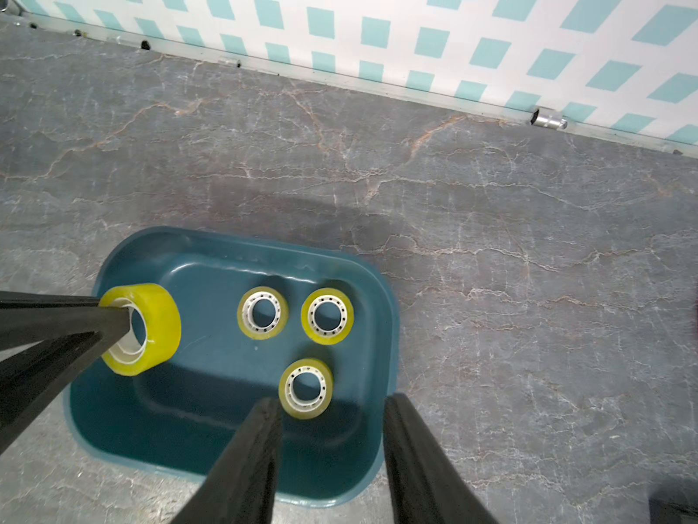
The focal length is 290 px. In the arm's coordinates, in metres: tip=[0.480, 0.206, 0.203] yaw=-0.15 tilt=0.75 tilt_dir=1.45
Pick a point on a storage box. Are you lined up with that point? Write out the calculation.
Storage box: at (200, 408)
Spot straight below the gripper: (339, 374)
Offset right in the image ≈ -0.126 m
Offset up in the image ≈ -0.028 m
Image right, in the arm's axes = (cos(yaw), sin(yaw)) = (cos(-0.15), sin(-0.15)) = (0.989, -0.149)
Image up, in the arm's axes = (-sin(yaw), cos(yaw)) = (0.149, 0.989)
Move = offset right × image right + offset up × image up = -0.126 × (0.989, -0.149) + (-0.028) × (0.149, 0.989) = (-0.129, -0.009) m
New position = tip + move = (0.480, 0.206) + (-0.129, -0.009) = (0.351, 0.197) m
Length of the move = √((-0.129)² + (-0.009)²) = 0.129 m
Lined up (within 0.02 m)? 0.129 ≥ 0.02, so no
